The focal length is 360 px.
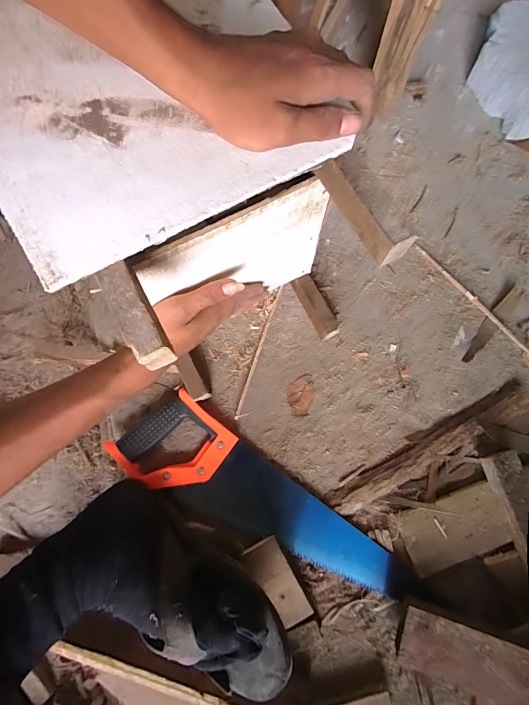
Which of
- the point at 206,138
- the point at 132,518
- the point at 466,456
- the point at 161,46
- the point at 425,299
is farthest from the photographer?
the point at 425,299

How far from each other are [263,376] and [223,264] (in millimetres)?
187

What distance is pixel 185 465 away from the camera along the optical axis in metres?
0.45

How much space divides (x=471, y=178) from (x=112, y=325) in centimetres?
59.6

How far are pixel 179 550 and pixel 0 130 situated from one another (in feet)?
1.35

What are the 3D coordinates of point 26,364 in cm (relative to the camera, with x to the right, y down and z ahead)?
(-35.6, 1.7, 53.4)

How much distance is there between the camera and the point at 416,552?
423 millimetres

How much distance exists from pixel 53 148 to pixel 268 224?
174 millimetres

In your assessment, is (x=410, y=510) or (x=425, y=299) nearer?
(x=410, y=510)

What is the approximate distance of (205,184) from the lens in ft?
0.83

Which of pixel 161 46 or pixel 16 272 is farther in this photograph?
pixel 16 272

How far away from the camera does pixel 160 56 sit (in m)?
0.22

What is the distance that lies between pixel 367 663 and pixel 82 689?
0.33 m

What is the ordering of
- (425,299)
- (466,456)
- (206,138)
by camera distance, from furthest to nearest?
(425,299), (466,456), (206,138)

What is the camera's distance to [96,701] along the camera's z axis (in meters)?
0.42

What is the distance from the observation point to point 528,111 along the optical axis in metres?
0.54

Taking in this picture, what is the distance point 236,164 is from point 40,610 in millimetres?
408

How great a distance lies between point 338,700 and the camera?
382 millimetres

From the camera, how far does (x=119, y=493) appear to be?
1.391 ft

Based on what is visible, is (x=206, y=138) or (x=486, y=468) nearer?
(x=206, y=138)

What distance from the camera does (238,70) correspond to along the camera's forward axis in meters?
0.23

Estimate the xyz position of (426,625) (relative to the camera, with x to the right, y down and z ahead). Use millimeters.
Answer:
(171, 287, 375)

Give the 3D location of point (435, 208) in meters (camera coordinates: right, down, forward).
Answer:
(0.265, -0.223, 0.553)
